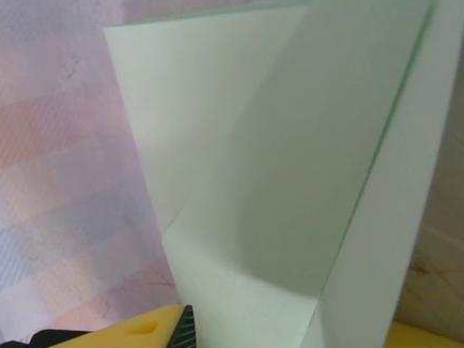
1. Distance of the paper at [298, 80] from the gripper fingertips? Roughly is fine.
5cm
